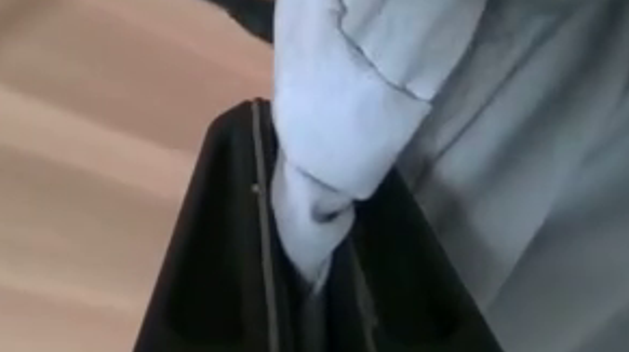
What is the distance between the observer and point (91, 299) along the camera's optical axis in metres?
0.93

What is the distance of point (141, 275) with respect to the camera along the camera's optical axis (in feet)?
3.12

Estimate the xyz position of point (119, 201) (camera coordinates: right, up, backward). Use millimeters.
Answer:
(-248, -32, -882)

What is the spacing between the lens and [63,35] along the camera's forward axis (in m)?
0.70

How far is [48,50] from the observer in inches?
27.08

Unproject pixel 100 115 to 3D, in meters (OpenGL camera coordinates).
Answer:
(-0.227, 0.065, -0.732)

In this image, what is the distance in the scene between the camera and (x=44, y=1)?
679mm

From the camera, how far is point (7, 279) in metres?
0.86

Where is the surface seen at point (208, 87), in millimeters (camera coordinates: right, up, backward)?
(-124, 103, -813)

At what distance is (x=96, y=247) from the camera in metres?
0.89

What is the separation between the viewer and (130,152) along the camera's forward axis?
0.78m

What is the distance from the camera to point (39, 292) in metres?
0.89
